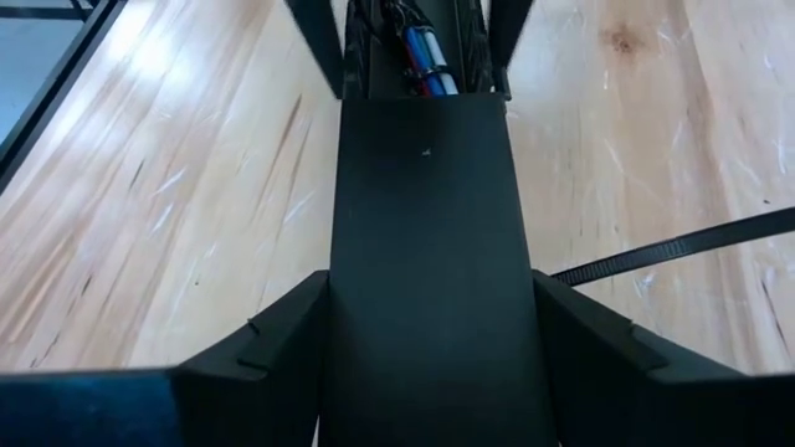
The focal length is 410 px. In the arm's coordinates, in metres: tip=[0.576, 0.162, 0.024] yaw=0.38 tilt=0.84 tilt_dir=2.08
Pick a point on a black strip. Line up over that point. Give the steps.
Black strip: pixel (772, 224)
Where the gripper would land: (433, 292)
Error right in the image ≈ 0.124 m
Error up in the image ≈ 0.035 m
Image right, in the arm's axes = (cos(yaw), sin(yaw)) = (cos(0.38), sin(0.38)) = (0.929, 0.371)
Image up, in the arm's axes = (-sin(yaw), cos(yaw)) = (-0.371, 0.929)
Move = error right × image right + error up × image up = 0.124 × (0.929, 0.371) + 0.035 × (-0.371, 0.929) = (0.102, 0.079) m
Goal = tip + move = (0.576, 0.162) + (0.102, 0.079) = (0.678, 0.241) m
Distance to move = √(0.102² + 0.079²) = 0.129 m
Lined up before the move (within 0.02 m)? 0.129 ≥ 0.02, so no
